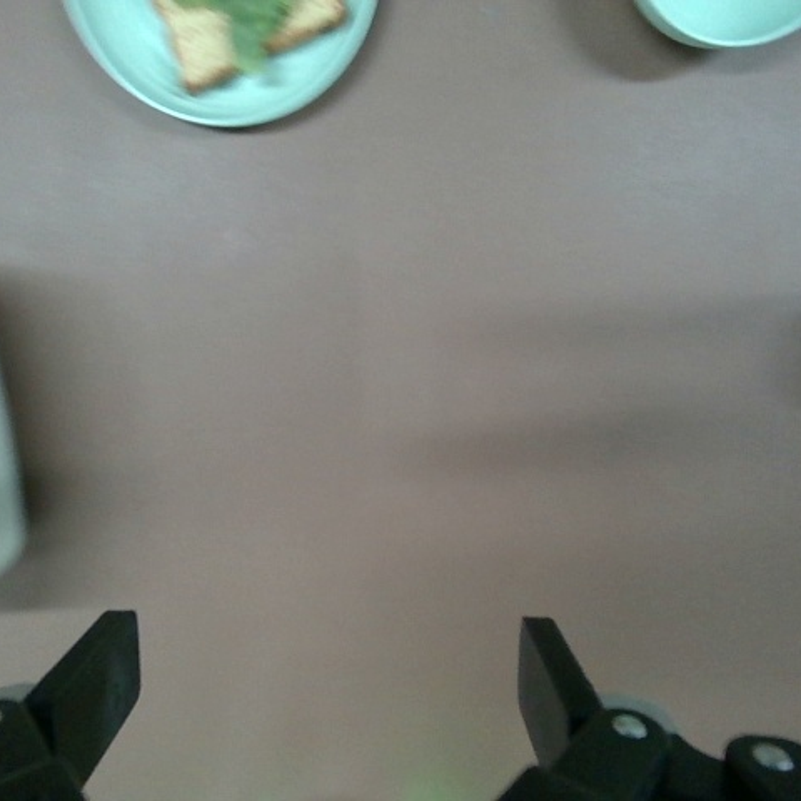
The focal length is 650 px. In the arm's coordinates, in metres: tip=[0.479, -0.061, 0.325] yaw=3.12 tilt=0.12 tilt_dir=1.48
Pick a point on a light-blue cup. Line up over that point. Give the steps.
Light-blue cup: pixel (708, 29)
Going straight down, the gripper lands at: (360, 400)
Offset right in the picture ~ 0.226 m
Offset up in the picture ~ 0.242 m
Picture right, in the arm's axes = (cos(yaw), sin(yaw)) = (cos(3.12), sin(3.12)) = (-1.000, 0.022)
Picture up, in the arm's axes = (-sin(yaw), cos(yaw)) = (-0.022, -1.000)
Move = offset right * picture right + offset up * picture up = 0.226 * (-1.000, 0.022) + 0.242 * (-0.022, -1.000) = (-0.231, -0.237) m
New position = tip + move = (0.479, -0.061) + (-0.231, -0.237) = (0.248, -0.298) m
Length of the move = sqrt((-0.231)**2 + (-0.237)**2) = 0.331 m
Lined up before moving (within 0.02 m)? 0.331 >= 0.02, so no
